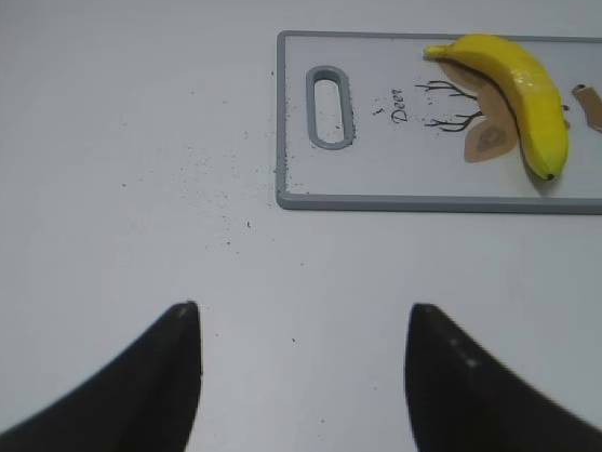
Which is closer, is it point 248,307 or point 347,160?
point 248,307

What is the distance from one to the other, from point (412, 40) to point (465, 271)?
10.64 inches

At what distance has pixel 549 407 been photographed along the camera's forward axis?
8.1 cm

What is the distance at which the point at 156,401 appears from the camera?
87 millimetres

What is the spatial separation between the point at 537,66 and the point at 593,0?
0.204 m

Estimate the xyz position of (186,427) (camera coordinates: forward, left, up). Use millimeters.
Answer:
(109, 23, -41)

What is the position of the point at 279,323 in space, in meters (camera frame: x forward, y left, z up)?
(0.356, 0.014, -0.065)

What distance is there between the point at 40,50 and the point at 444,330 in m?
0.545

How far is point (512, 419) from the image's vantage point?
76 mm

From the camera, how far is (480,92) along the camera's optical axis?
0.488 m

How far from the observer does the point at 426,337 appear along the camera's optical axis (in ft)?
0.345

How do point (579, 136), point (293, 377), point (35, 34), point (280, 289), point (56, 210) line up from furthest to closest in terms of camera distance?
point (35, 34) > point (579, 136) > point (56, 210) > point (280, 289) > point (293, 377)

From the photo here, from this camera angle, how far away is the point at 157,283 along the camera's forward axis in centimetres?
37.2

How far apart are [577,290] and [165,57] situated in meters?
0.415

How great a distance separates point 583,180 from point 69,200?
40.6cm

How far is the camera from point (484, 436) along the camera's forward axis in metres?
0.079

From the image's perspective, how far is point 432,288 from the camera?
374mm

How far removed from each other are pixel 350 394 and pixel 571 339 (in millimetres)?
150

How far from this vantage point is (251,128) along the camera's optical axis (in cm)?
46.5

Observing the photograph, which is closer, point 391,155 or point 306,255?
point 306,255

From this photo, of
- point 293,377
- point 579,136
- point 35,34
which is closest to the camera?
point 293,377

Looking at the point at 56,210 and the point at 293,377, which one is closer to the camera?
the point at 293,377

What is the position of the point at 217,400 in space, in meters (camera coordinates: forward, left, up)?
(0.326, 0.050, -0.105)
